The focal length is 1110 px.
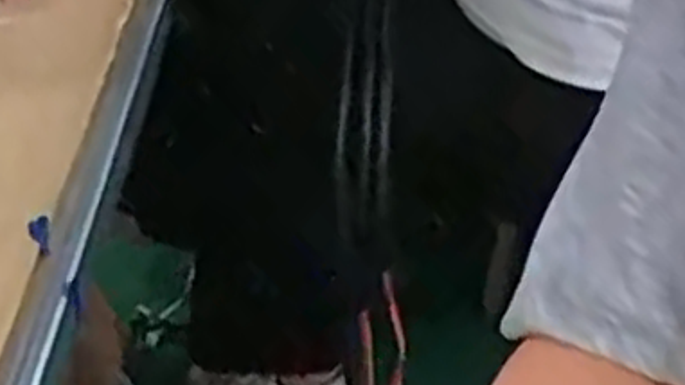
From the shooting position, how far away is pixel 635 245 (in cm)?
31.8

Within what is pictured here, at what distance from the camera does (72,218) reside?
0.44 meters

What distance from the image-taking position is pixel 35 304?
0.40 meters

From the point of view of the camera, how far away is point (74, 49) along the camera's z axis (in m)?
0.55
